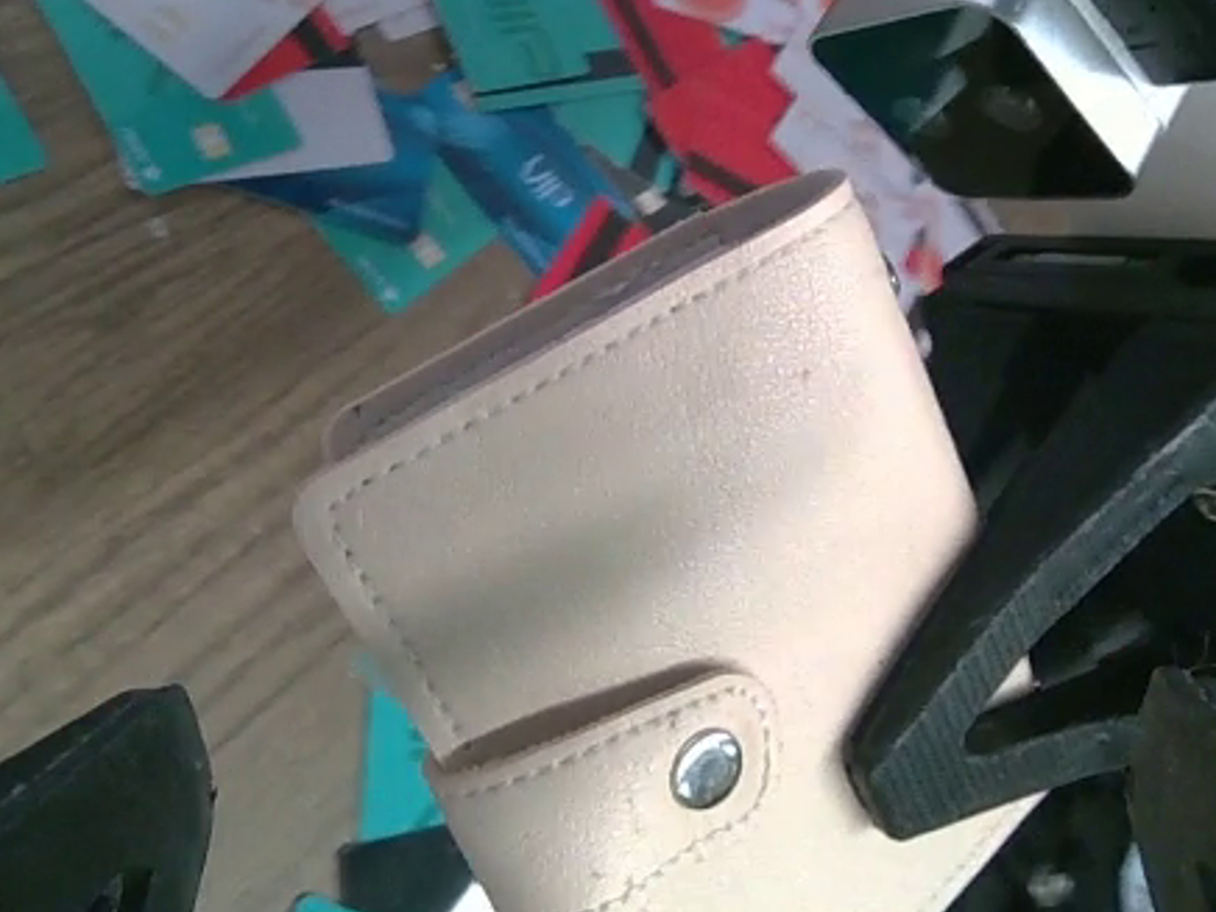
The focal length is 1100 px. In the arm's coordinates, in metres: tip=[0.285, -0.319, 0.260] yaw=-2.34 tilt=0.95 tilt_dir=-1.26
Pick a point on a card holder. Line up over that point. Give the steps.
Card holder: at (637, 536)
Spot straight below the gripper: (519, 751)
Offset right in the image ≈ 0.010 m
Offset up in the image ≈ 0.024 m
Image right, in the arm's axes = (cos(yaw), sin(yaw)) = (cos(-2.34), sin(-2.34)) = (-0.696, -0.718)
Image up, in the arm's axes = (-sin(yaw), cos(yaw)) = (0.718, -0.696)
Move = offset right × image right + offset up × image up = 0.010 × (-0.696, -0.718) + 0.024 × (0.718, -0.696) = (0.010, -0.024) m
Goal = tip + move = (0.285, -0.319) + (0.010, -0.024) = (0.295, -0.343) m
Length of the move = √(0.010² + (-0.024)²) = 0.026 m
Already lined up (within 0.02 m)? 0.026 ≥ 0.02, so no
